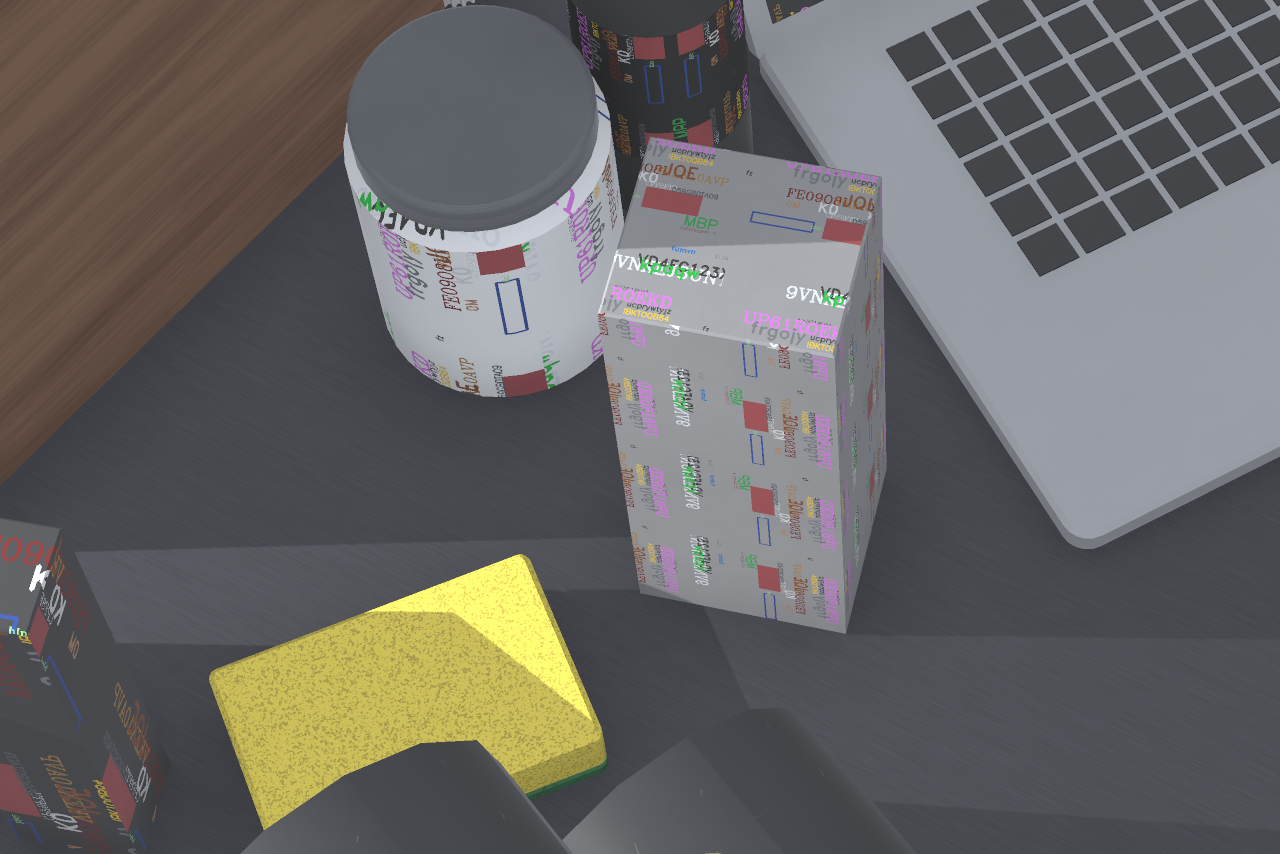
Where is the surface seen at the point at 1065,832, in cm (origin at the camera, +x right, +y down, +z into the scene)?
(13.9, 13.2, 116.9)

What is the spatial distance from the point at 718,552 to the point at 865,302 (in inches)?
4.90

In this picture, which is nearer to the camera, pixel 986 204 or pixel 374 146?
pixel 374 146

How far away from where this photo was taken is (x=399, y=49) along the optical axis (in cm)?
118.7

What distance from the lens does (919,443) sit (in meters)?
1.242

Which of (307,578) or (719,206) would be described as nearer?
(719,206)

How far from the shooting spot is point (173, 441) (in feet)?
4.143

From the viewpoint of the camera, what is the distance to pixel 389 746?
3.834 ft

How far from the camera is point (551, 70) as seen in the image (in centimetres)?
117.9

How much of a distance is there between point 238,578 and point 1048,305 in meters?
0.297

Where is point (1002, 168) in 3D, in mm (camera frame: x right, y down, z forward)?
(130, -92, 1279)

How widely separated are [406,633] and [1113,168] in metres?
0.307

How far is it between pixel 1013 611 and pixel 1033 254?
134mm

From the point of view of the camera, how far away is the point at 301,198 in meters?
1.308

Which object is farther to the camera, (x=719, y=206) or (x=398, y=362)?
(x=398, y=362)

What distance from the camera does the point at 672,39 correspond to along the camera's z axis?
1.194m

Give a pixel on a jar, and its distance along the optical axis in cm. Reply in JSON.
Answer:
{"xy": [485, 197], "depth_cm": 115.7}

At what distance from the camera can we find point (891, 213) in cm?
127.4
